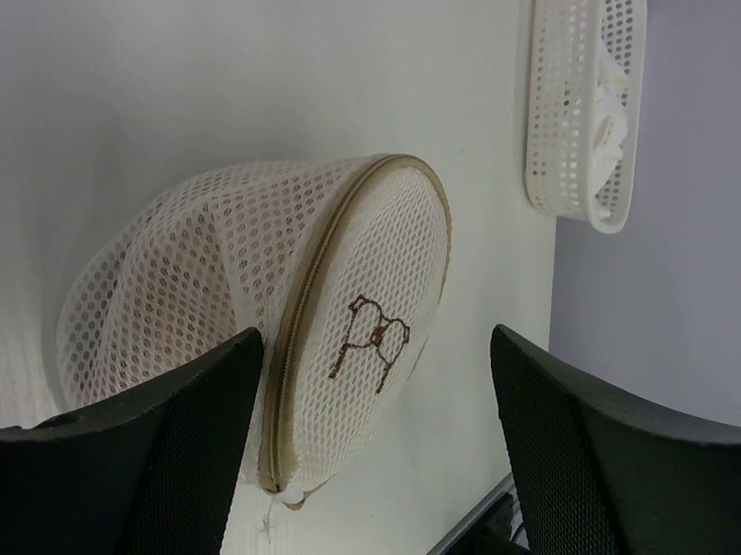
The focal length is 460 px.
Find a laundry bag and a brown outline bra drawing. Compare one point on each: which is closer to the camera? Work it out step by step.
Laundry bag: at (325, 257), depth: about 15.4 cm
Brown outline bra drawing: at (374, 341), depth: about 21.4 cm
Comparison: 15.4 < 21.4
Closer: laundry bag
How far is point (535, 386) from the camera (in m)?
0.105
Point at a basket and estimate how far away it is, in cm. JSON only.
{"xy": [567, 26], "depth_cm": 50.8}
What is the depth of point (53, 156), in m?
0.196
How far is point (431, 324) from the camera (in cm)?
26.6
